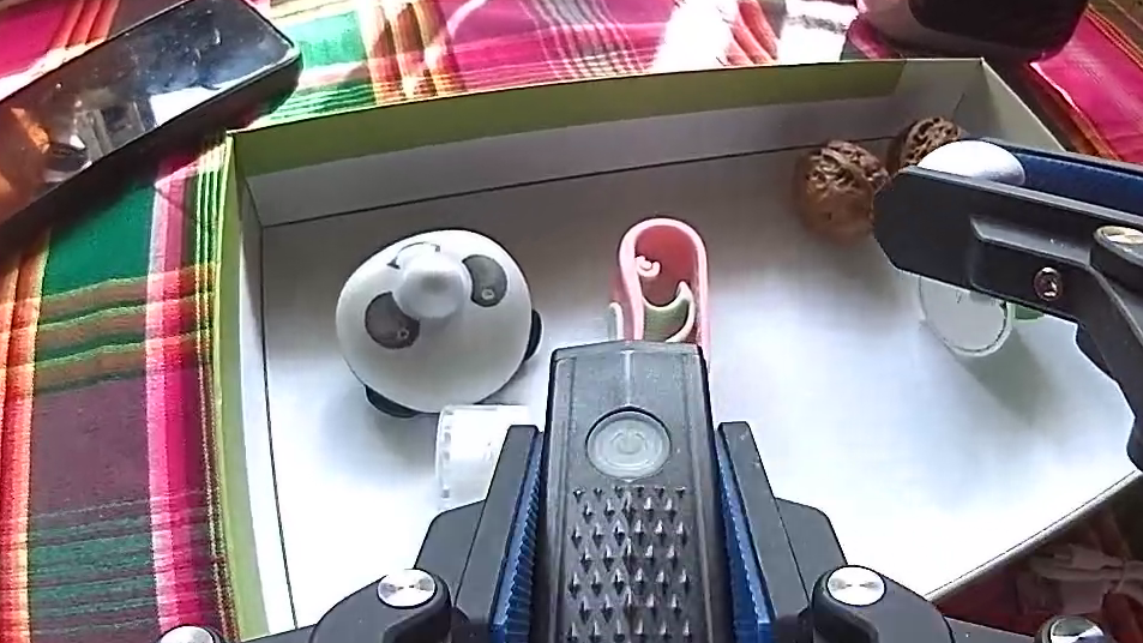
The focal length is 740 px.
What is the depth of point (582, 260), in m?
0.20
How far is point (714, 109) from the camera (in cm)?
21.2
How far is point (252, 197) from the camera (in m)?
0.18
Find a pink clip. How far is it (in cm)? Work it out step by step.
Position in the image: (661, 257)
Endpoints: (617, 282), (707, 284)
Apparent size = sqrt((707 - 617)^2 + (284 - 282)^2) = 90 px
Physical size ≈ 2.2 cm
Depth = focal length * physical size / apparent size = 740 * 2.2 / 90 = 18.1 cm
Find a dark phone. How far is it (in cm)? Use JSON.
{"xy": [208, 61], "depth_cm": 21.7}
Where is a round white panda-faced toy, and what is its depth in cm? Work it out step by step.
Position in the image: (434, 316)
Endpoints: (343, 355), (527, 289)
Apparent size = sqrt((527 - 343)^2 + (355 - 289)^2) = 195 px
Physical size ≈ 4.5 cm
Depth = focal length * physical size / apparent size = 740 * 4.5 / 195 = 17.1 cm
